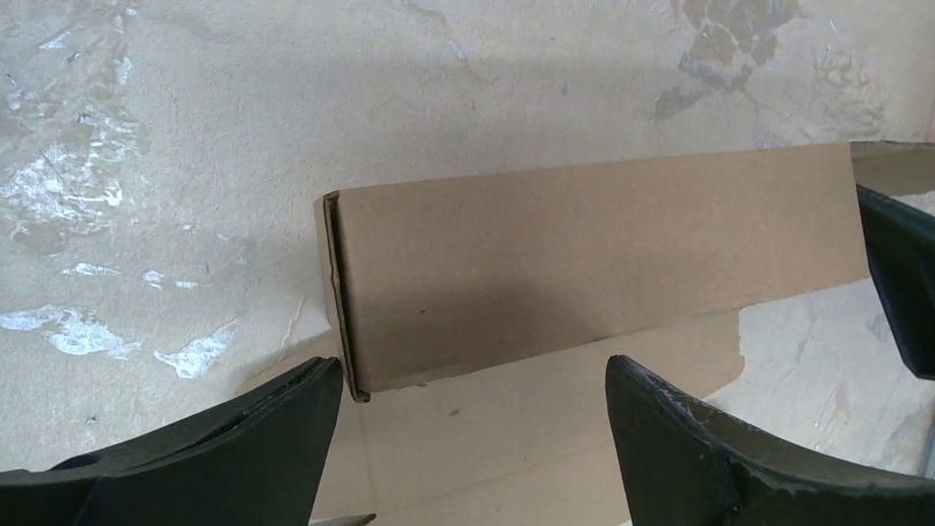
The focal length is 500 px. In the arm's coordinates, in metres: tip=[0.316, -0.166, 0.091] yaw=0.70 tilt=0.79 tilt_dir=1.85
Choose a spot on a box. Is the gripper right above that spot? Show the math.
Box: at (498, 269)
Spot straight below the gripper: (411, 318)
Offset right in the image ≈ 0.002 m
Offset up in the image ≈ 0.031 m
Image right, in the arm's axes = (cos(yaw), sin(yaw)) = (cos(0.70), sin(0.70)) = (0.765, 0.644)
Image up, in the arm's axes = (-sin(yaw), cos(yaw)) = (-0.644, 0.765)
Move = offset right × image right + offset up × image up = 0.002 × (0.765, 0.644) + 0.031 × (-0.644, 0.765) = (-0.018, 0.025) m
Target = tip + move = (0.316, -0.166) + (-0.018, 0.025) = (0.298, -0.141) m
Distance to move = √((-0.018)² + 0.025²) = 0.031 m
Lined up (within 0.02 m)? 0.031 ≥ 0.02, so no
